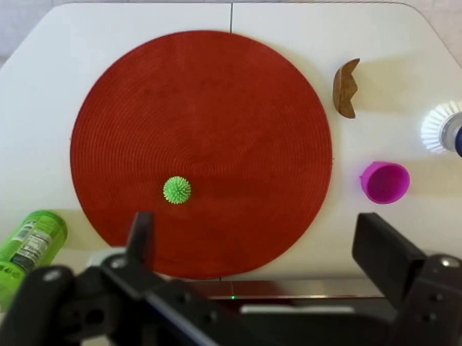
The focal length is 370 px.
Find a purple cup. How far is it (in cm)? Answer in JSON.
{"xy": [386, 182], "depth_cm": 52.5}
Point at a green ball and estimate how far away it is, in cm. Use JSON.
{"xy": [177, 190], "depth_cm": 51.4}
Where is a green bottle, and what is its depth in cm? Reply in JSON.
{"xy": [21, 249], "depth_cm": 46.4}
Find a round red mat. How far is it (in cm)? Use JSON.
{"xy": [205, 102], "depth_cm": 50.9}
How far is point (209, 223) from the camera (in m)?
0.57
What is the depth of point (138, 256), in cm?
12.5
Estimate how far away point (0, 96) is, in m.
0.52
